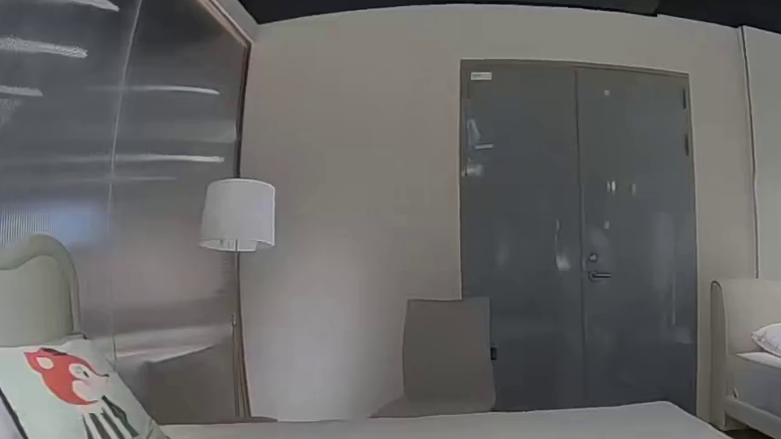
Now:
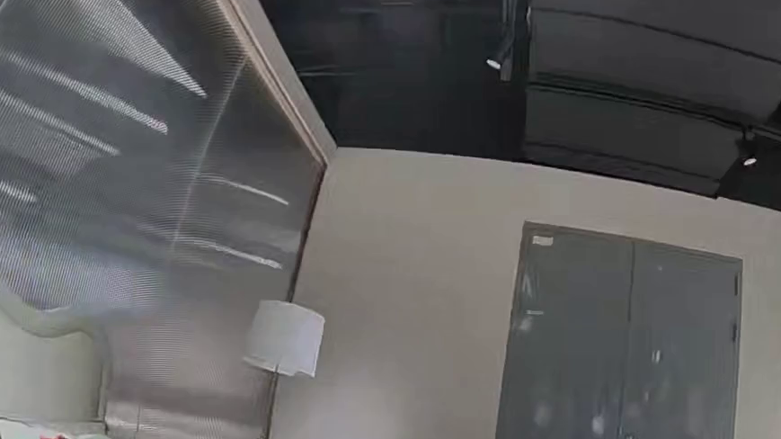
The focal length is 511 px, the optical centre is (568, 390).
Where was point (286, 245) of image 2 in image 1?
[223, 136]
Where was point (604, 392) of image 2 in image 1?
[563, 223]
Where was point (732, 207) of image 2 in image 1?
[673, 23]
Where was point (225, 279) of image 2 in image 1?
[169, 175]
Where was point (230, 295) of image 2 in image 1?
[178, 189]
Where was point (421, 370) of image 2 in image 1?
[378, 222]
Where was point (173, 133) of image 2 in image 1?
[92, 55]
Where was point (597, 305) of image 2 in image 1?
[544, 131]
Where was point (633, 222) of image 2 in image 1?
[572, 47]
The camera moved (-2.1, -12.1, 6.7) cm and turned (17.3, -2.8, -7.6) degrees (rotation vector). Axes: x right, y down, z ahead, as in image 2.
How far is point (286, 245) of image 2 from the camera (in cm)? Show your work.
In image 1: (223, 136)
Lens distortion: too large to triangulate
Depth ≈ 264.4 cm
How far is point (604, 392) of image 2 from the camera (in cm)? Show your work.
In image 1: (563, 223)
Lens distortion: small
Corrected for the turn = (563, 223) rotated by (-17.3, 2.8, 7.6) degrees = (599, 385)
Shift in y = 385 - 392 = -7 px, too small to triangulate
Depth ≈ 299.6 cm
